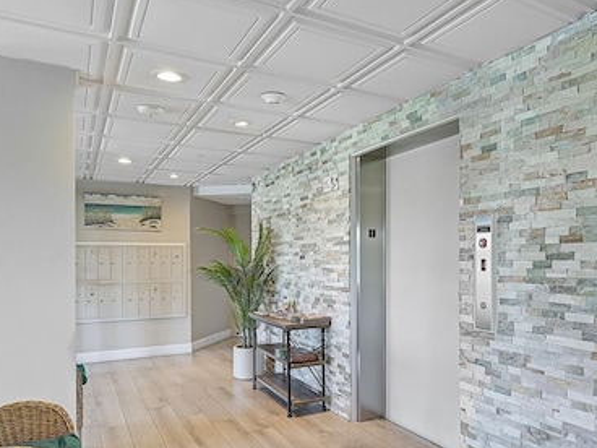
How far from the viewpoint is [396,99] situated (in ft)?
10.5

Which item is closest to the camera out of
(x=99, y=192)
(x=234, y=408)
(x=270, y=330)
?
(x=234, y=408)

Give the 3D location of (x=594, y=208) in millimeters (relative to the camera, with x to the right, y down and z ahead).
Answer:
(1333, -65, 1972)

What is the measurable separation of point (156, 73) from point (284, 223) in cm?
268

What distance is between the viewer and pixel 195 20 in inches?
85.5

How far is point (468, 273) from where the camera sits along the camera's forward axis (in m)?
2.62

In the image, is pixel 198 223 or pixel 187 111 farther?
pixel 198 223

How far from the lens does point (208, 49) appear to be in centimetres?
246

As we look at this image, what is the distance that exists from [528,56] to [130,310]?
18.9 feet

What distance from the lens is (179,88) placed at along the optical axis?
3019 millimetres

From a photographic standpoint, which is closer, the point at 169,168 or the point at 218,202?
the point at 169,168

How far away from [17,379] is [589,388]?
291 centimetres

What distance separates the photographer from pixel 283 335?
4.74 m

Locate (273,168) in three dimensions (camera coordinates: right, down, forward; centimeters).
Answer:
(-29, -65, 553)

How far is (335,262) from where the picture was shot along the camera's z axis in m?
4.12

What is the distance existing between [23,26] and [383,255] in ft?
9.50

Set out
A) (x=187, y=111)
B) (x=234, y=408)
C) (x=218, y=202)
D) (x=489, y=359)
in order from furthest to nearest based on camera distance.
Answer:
(x=218, y=202) > (x=234, y=408) > (x=187, y=111) > (x=489, y=359)

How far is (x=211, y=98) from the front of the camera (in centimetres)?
319

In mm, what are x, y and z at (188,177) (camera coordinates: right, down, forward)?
(-1431, -584, 6172)

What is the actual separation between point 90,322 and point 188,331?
52.4 inches

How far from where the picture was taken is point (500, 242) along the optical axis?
2.41 m

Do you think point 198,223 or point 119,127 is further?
point 198,223

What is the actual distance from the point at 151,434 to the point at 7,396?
1389 mm
